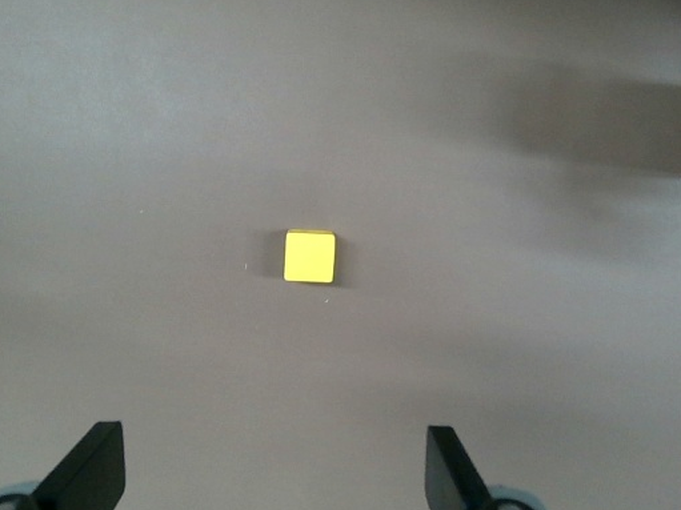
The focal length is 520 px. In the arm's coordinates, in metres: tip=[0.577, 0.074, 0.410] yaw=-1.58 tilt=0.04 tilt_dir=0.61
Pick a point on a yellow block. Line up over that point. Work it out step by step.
Yellow block: pixel (308, 249)
Going straight down, the gripper lands at: (308, 279)
Offset right in the picture ≈ 0.001 m
Offset up in the picture ≈ 0.030 m
Picture right, in the arm's axes = (cos(yaw), sin(yaw)) = (cos(-1.58), sin(-1.58)) = (-0.009, -1.000)
Picture up, in the arm's axes = (-sin(yaw), cos(yaw)) = (1.000, -0.009)
Move = offset right * picture right + offset up * picture up = 0.001 * (-0.009, -1.000) + 0.030 * (1.000, -0.009) = (0.030, -0.001) m
Target = tip + move = (0.577, 0.074) + (0.030, -0.001) = (0.607, 0.073) m
Distance to move = sqrt(0.030^2 + (-0.001)^2) = 0.030 m
Lined up already (within 0.02 m)? 0.030 >= 0.02, so no
